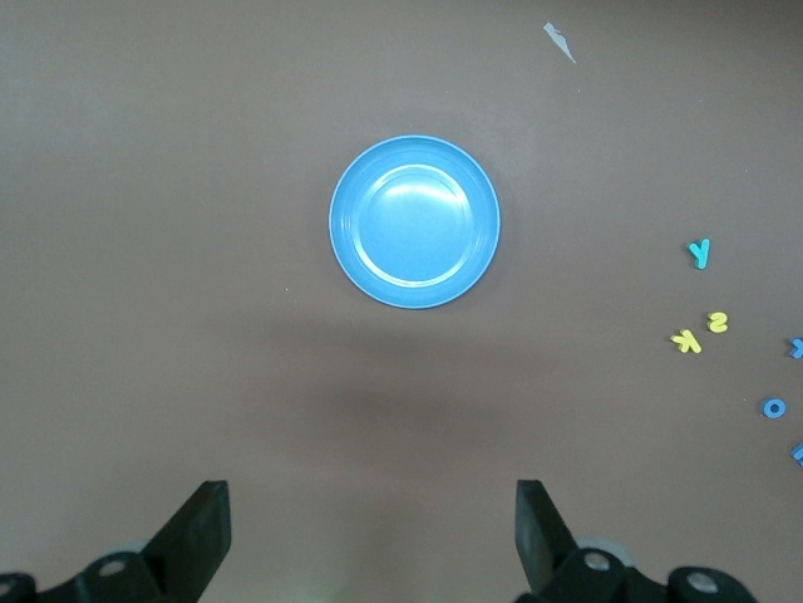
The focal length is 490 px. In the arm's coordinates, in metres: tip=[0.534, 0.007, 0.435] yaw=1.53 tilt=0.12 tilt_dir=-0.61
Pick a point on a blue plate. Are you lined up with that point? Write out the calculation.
Blue plate: pixel (413, 222)
Going straight down, the gripper lands at: (420, 291)
Gap right in the image: about -0.007 m
Gap up in the image: about 0.081 m
Image right, in the arm's axes = (cos(yaw), sin(yaw)) = (cos(1.53), sin(1.53)) = (0.041, 0.999)
Image up, in the arm's axes = (-sin(yaw), cos(yaw)) = (-0.999, 0.041)
Move = gap right * image right + gap up * image up = -0.007 * (0.041, 0.999) + 0.081 * (-0.999, 0.041) = (-0.081, -0.004) m
Goal = tip + move = (0.534, 0.007) + (-0.081, -0.004) = (0.453, 0.003) m
Distance to move = sqrt((-0.081)^2 + (-0.004)^2) = 0.081 m
Lined up (within 0.02 m)? 0.081 >= 0.02, so no
